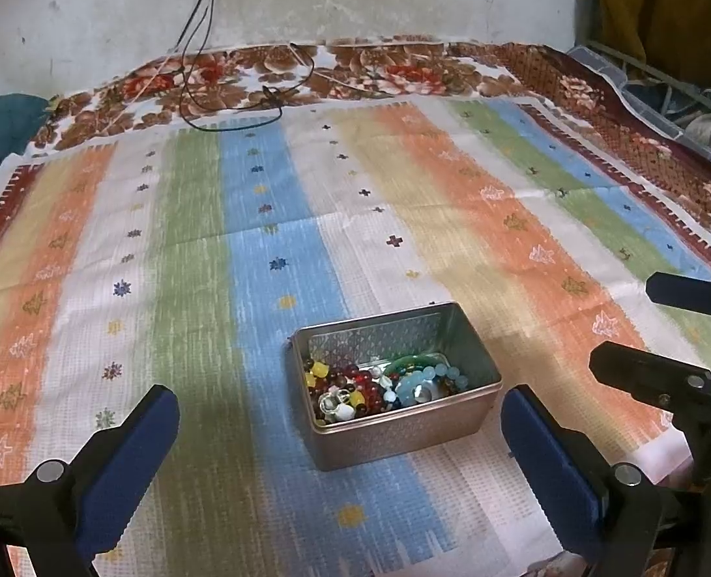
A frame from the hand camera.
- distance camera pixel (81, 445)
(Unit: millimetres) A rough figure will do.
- 269 millimetres
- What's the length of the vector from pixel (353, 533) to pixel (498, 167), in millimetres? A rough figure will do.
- 612 millimetres
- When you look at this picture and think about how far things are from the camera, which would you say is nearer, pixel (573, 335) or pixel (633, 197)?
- pixel (573, 335)
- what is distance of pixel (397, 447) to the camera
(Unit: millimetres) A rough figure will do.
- 286 millimetres
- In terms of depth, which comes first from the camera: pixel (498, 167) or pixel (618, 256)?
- pixel (618, 256)
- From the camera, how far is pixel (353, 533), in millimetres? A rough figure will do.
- 244 millimetres
